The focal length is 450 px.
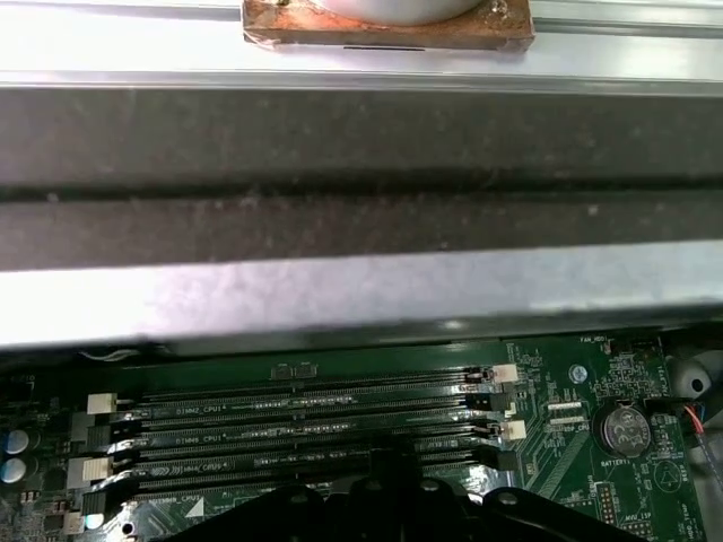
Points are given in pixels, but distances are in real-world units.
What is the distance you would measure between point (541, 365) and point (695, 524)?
3.44 inches

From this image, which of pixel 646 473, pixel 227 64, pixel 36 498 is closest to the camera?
pixel 36 498

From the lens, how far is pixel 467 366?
181 mm

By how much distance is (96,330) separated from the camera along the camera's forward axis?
0.097ft

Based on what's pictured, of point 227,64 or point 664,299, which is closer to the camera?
point 664,299

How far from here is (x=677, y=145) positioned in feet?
0.121

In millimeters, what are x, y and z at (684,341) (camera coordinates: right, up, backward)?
(142, -28, -195)

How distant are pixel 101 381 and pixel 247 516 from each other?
11.2 centimetres

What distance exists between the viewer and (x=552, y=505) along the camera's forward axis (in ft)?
0.285

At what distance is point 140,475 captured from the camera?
0.514ft

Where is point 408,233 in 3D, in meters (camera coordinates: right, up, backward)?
(0.004, 0.003, -0.034)

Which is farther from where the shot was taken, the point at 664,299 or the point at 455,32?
the point at 455,32

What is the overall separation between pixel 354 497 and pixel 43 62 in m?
0.247

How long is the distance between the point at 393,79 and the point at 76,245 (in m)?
0.236

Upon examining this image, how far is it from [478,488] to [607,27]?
10.35 inches

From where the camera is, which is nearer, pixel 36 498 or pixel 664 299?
pixel 664 299

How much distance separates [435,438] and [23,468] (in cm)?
14.4

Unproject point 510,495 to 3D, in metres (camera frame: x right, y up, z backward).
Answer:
(0.031, -0.045, -0.091)

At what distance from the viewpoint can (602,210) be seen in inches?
1.43

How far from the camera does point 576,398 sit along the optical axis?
0.186 metres

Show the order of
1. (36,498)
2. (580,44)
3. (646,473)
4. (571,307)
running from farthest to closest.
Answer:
(580,44) > (646,473) > (36,498) > (571,307)

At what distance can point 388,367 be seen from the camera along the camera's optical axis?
0.585ft

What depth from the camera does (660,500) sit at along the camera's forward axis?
0.181 meters
